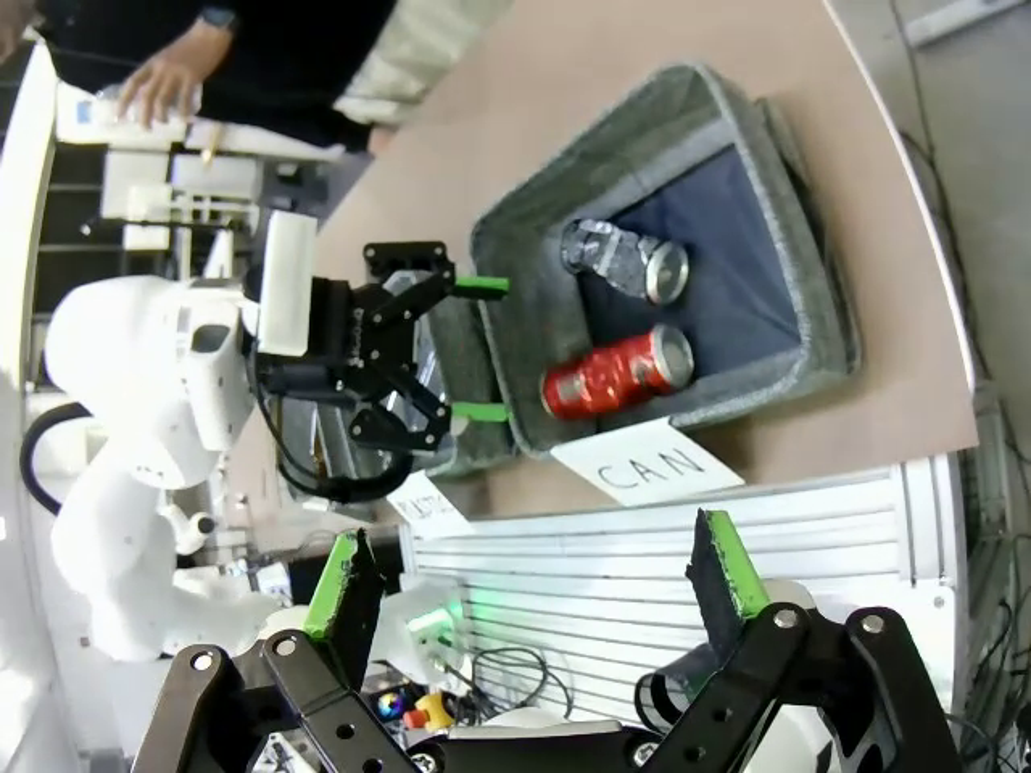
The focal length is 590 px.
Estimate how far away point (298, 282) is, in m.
0.293
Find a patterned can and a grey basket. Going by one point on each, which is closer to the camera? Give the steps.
Patterned can: pixel (624, 374), depth: about 45.7 cm
Grey basket: pixel (685, 116), depth: about 39.0 cm
Compare the depths: 39.0 < 45.7
Answer: grey basket
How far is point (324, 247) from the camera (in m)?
1.128
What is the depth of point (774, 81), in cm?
37.5
